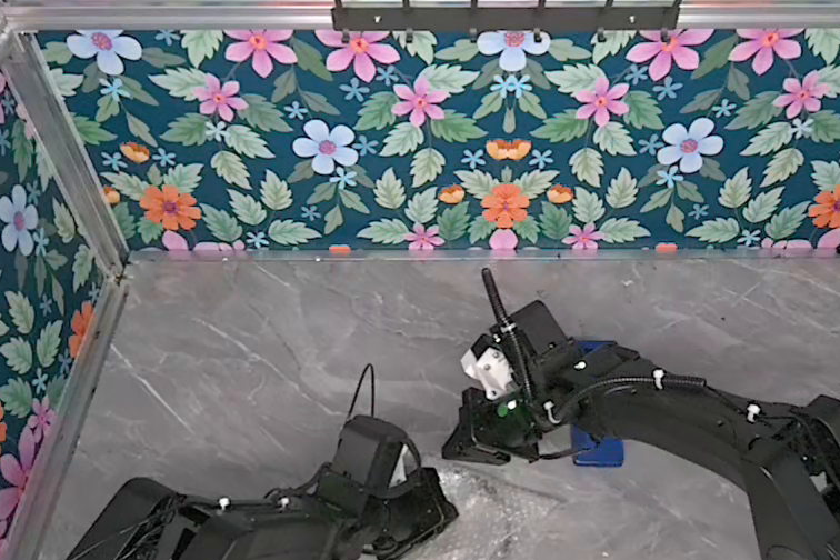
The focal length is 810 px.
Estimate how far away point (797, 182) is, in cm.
116.6
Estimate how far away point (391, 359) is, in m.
1.108
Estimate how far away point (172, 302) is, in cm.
116.7
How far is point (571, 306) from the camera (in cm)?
116.9
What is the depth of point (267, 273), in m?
1.211
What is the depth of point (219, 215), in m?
1.209
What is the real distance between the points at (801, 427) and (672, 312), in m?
0.584
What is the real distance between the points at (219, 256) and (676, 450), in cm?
84.2
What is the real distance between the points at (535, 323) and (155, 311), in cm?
63.2
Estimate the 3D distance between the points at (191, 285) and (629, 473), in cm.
68.1
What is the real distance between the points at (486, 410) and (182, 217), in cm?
61.4
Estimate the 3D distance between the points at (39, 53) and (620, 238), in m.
0.829
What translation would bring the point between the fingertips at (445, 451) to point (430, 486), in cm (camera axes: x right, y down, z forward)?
-1.3, 2.3, -8.8
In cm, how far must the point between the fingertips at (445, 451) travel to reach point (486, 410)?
10.2
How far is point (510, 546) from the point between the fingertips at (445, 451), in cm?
12.9
